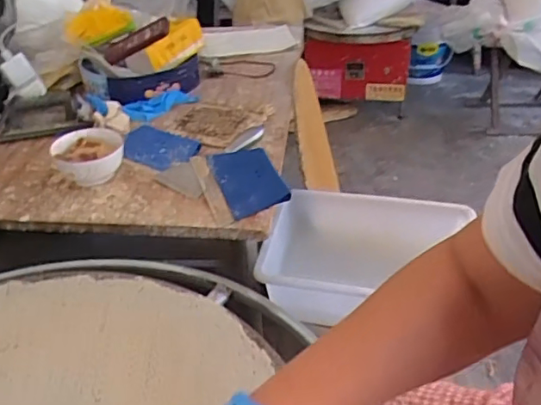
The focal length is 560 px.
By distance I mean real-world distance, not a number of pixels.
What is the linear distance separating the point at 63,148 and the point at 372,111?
1506mm

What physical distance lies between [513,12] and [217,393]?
5.680ft

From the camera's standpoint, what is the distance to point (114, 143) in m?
0.964

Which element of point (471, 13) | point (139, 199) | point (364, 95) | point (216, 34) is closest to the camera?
point (139, 199)

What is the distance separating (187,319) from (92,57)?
31.18 inches

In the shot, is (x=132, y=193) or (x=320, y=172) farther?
(x=320, y=172)

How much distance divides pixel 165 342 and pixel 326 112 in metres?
1.729

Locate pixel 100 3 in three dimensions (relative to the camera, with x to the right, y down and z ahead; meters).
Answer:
(-0.405, -0.473, 1.306)

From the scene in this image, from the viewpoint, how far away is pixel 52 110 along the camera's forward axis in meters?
1.118

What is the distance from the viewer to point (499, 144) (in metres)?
1.947

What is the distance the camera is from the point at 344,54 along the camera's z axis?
6.702 ft

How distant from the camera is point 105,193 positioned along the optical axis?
89.9cm

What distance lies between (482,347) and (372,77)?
6.009ft

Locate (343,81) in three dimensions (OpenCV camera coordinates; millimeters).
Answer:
(277, -465, 2159)

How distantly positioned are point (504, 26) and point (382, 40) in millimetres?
393

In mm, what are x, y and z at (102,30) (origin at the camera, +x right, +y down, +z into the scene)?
(-392, -401, 1279)

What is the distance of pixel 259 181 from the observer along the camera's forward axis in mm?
894

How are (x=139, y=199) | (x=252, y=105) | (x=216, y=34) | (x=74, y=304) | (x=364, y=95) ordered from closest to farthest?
(x=74, y=304) → (x=139, y=199) → (x=252, y=105) → (x=216, y=34) → (x=364, y=95)

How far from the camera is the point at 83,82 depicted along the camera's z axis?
49.13 inches

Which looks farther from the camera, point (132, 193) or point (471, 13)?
point (471, 13)

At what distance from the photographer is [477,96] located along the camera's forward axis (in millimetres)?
2410

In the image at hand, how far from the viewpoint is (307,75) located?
1.638m

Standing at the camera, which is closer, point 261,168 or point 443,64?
point 261,168
